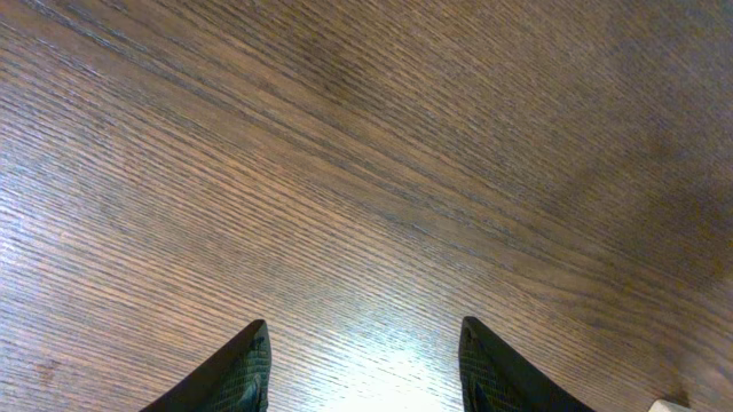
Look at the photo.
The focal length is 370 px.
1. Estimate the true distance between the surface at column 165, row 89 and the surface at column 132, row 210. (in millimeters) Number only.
43
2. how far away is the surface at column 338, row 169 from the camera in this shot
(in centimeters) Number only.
13.7
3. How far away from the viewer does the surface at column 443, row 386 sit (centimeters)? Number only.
17.2
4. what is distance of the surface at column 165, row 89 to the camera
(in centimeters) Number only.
12.0
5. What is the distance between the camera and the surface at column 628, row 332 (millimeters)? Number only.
186
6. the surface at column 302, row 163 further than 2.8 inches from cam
Yes.
